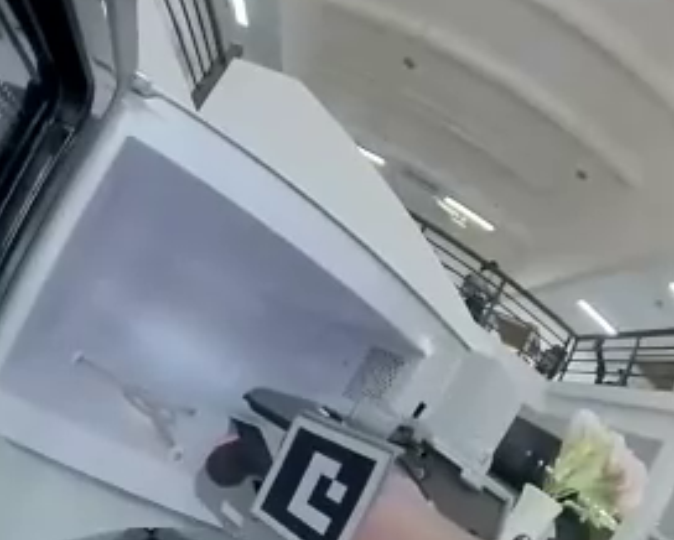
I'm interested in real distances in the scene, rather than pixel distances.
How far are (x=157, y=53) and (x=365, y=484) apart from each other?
348.2 centimetres

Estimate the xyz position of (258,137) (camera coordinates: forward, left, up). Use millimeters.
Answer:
(3619, 666, 1277)

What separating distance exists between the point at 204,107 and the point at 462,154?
336.4cm

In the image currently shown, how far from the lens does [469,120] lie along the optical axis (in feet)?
16.49

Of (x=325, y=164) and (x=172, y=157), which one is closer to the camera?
(x=172, y=157)

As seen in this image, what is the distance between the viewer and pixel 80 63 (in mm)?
111

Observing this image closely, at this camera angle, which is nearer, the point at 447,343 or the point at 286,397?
the point at 286,397

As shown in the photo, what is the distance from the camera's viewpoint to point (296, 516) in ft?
0.48

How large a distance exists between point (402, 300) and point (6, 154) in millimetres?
272

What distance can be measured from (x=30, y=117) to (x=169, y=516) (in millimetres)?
289

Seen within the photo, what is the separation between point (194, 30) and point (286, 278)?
408.7 centimetres

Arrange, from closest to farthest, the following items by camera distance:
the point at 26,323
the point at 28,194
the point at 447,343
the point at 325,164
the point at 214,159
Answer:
1. the point at 28,194
2. the point at 26,323
3. the point at 214,159
4. the point at 447,343
5. the point at 325,164

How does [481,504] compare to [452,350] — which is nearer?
[481,504]

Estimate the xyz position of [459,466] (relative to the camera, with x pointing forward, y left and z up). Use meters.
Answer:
(0.229, -0.083, -0.114)

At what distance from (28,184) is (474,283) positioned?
16.646ft

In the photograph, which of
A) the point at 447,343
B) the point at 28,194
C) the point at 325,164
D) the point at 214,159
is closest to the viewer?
the point at 28,194

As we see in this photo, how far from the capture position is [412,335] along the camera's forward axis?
1.037ft

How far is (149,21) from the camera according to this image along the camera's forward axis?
98.64 inches

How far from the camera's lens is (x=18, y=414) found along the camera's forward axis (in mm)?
158

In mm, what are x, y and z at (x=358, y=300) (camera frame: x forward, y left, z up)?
(288, -15, -22)

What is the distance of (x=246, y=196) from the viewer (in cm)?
23.3

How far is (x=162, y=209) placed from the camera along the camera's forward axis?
8.39 inches

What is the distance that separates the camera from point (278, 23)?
436.8 cm
